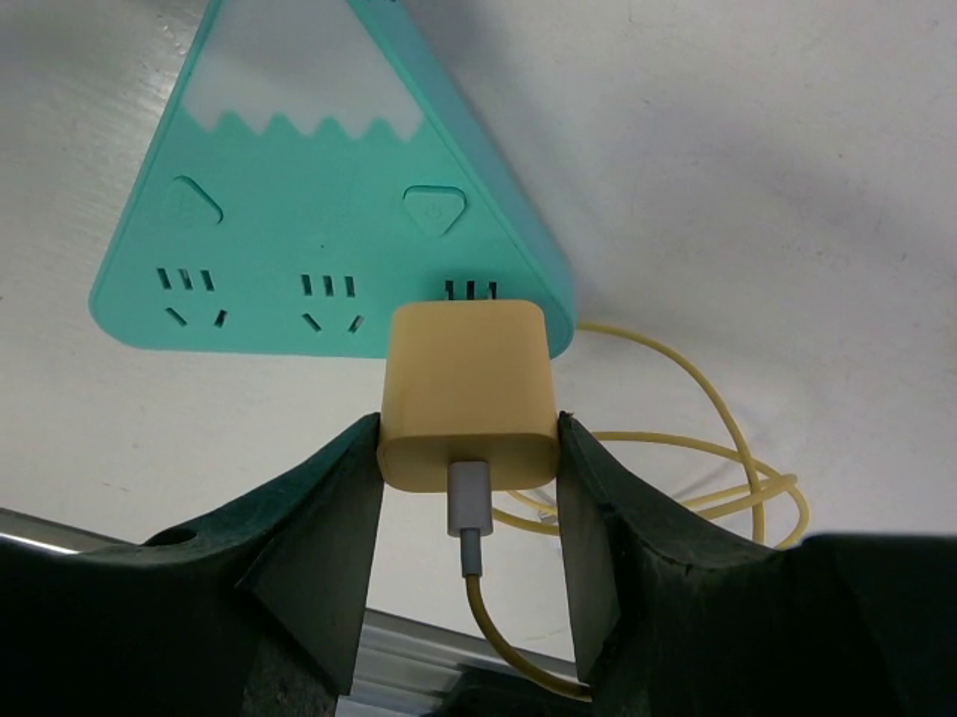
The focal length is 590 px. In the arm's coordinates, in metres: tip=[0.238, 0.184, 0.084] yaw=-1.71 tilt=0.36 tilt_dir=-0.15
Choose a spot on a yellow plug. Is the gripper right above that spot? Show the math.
Yellow plug: at (470, 395)
Spot straight below the gripper: (469, 428)
Error right in the image ≈ 0.001 m
Error up in the image ≈ 0.015 m
Image right, in the arm's axes = (cos(yaw), sin(yaw)) = (cos(-1.71), sin(-1.71)) = (-0.139, -0.990)
Image up, in the arm's axes = (-sin(yaw), cos(yaw)) = (0.990, -0.139)
Move = error right · image right + error up · image up = 0.001 · (-0.139, -0.990) + 0.015 · (0.990, -0.139) = (0.015, -0.003) m
Goal = tip + move = (0.238, 0.184) + (0.015, -0.003) = (0.253, 0.181) m
Distance to move = √(0.015² + (-0.003)²) = 0.015 m
Lined up (within 0.02 m)? 0.015 < 0.02, so yes
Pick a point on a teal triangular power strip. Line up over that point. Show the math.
Teal triangular power strip: at (323, 187)
Spot straight below the gripper: (469, 428)
Error right in the image ≈ -0.038 m
Error up in the image ≈ 0.052 m
Image right, in the arm's axes = (cos(yaw), sin(yaw)) = (cos(-1.71), sin(-1.71)) = (-0.139, -0.990)
Image up, in the arm's axes = (-sin(yaw), cos(yaw)) = (0.990, -0.139)
Move = error right · image right + error up · image up = -0.038 · (-0.139, -0.990) + 0.052 · (0.990, -0.139) = (0.057, 0.030) m
Goal = tip + move = (0.238, 0.184) + (0.057, 0.030) = (0.295, 0.214) m
Distance to move = √(0.057² + 0.030²) = 0.064 m
Lined up to begin with (within 0.02 m)? 0.064 ≥ 0.02, so no
